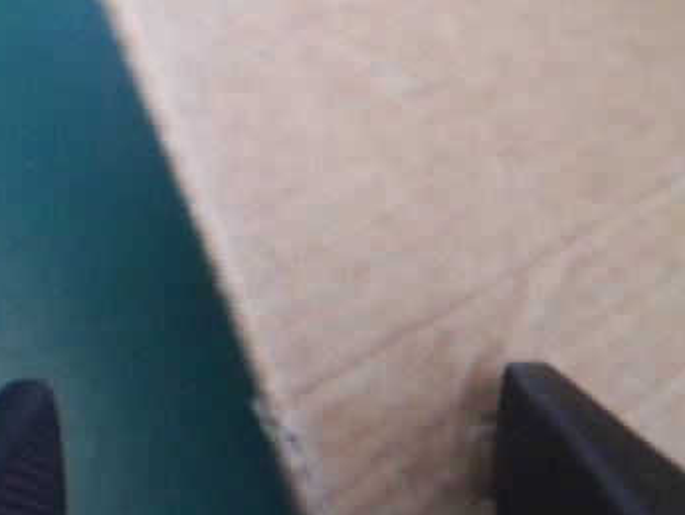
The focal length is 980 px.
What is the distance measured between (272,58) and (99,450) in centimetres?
14.2

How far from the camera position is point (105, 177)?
217mm

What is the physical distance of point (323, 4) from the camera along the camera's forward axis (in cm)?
12.1

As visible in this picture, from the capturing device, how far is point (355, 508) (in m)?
0.117

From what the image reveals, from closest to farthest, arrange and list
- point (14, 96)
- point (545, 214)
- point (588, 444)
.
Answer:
point (588, 444) → point (545, 214) → point (14, 96)

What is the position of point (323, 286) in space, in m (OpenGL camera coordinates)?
(-0.002, -0.003, -0.116)

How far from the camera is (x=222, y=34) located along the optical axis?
111 millimetres

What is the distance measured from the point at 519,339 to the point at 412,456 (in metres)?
0.025

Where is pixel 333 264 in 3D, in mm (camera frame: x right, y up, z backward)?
(-1, -1, -117)

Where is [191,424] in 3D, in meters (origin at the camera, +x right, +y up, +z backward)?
(-0.035, -0.039, -0.229)

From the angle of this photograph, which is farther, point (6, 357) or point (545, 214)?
point (6, 357)

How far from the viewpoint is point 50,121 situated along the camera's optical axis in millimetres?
214

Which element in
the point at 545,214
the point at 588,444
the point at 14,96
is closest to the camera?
the point at 588,444

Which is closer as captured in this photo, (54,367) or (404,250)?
(404,250)

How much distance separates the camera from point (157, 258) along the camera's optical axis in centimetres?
22.1

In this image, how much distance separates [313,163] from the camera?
11.7cm

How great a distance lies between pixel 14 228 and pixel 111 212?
0.88 inches

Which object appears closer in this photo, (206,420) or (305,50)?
(305,50)

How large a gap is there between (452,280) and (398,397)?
0.059ft

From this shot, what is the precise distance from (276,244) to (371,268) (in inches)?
0.58

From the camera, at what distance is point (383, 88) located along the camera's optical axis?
0.126 m

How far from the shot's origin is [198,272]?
0.223 m

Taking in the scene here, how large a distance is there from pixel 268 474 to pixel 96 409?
0.043 m
